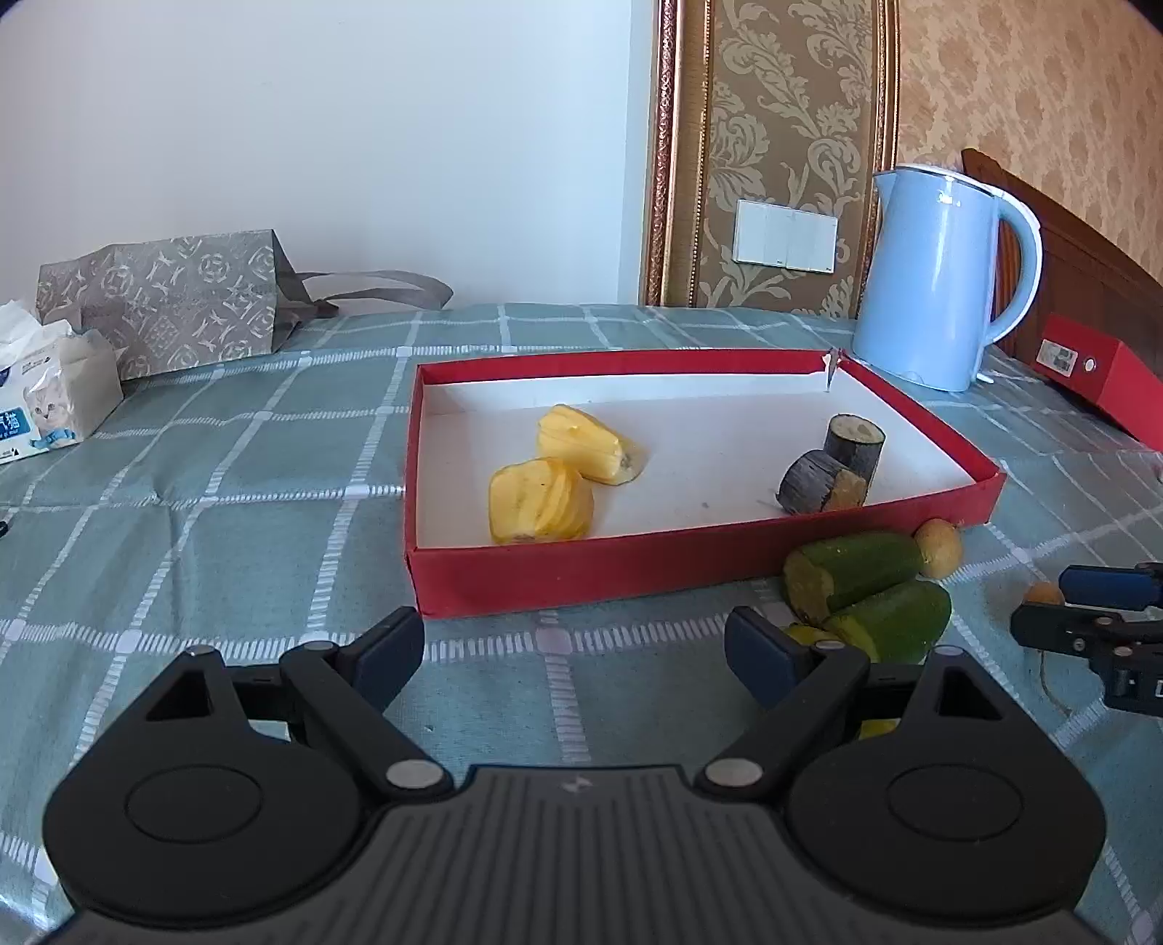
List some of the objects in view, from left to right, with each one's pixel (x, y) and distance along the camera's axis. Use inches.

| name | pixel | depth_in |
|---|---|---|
| gray patterned paper bag | [164, 306] | 14.9 |
| yellow corn piece | [601, 454] | 10.4 |
| red and white box | [719, 430] | 13.1 |
| white wall switch | [765, 234] | 26.6 |
| green cucumber piece | [822, 578] | 7.2 |
| green cucumber piece | [900, 623] | 6.2 |
| blue pitcher | [924, 307] | 17.8 |
| brown round nut | [939, 542] | 8.3 |

